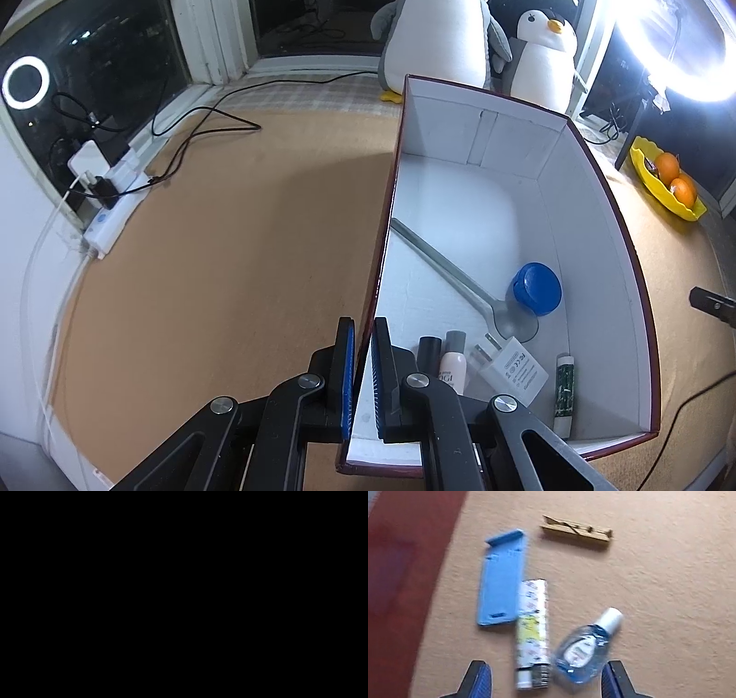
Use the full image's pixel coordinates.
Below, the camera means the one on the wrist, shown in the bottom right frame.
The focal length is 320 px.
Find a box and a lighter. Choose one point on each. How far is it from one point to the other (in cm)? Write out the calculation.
Box: at (384, 585), depth ~ 20.2 cm
Lighter: at (531, 634), depth ~ 22.2 cm
Difference in the image plane ~ 10.7 cm
Depth difference = 22.2 - 20.2 = 2.0 cm
Total distance = sqrt(difference in the image plane**2 + depth difference**2) = sqrt(10.7**2 + 2.0**2) = 10.9 cm
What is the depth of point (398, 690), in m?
0.216
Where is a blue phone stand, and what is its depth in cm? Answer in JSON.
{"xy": [503, 585], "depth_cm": 24.5}
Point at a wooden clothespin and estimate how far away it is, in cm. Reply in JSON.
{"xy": [577, 533], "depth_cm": 25.1}
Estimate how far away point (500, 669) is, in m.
0.225
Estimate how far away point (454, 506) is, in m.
0.290
